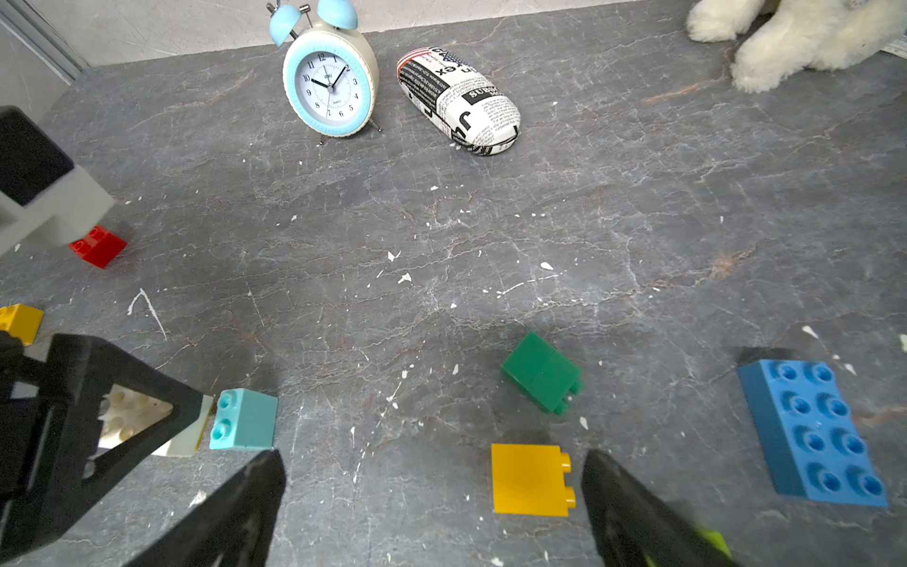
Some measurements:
**If the loose green brick at x=539, y=372 and the blue eight-stud brick at x=810, y=432 are sorted by x with reverse=False, which ends up last, the blue eight-stud brick at x=810, y=432 or the loose green brick at x=539, y=372?**
the blue eight-stud brick

**If this photo were flipped vertically, would the loose green brick at x=539, y=372 appear on the left or right side of the gripper?**
right

**Seen from the camera, does reaching the loose yellow brick at x=529, y=477 from its left put the hand between the blue eight-stud brick at x=810, y=432 and the loose yellow brick at x=529, y=477?**
no

